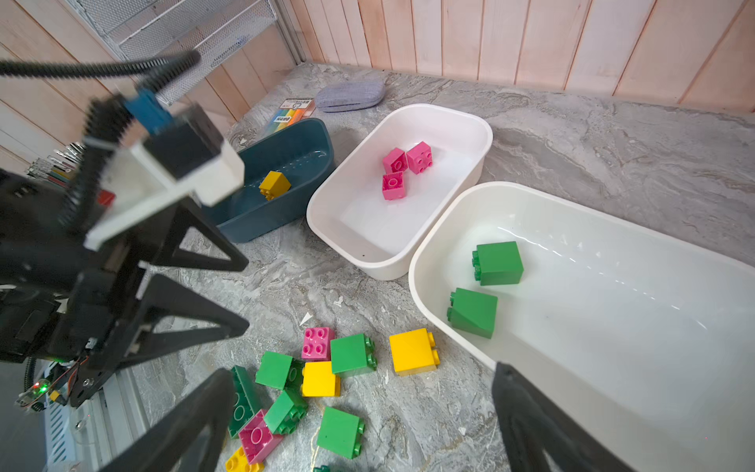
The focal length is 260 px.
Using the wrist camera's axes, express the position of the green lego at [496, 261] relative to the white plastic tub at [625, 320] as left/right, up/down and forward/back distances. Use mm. 101 millimetres left, 47 millimetres up and 32 millimetres forward
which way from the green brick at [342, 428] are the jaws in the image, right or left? right
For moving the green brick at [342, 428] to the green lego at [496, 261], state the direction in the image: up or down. up
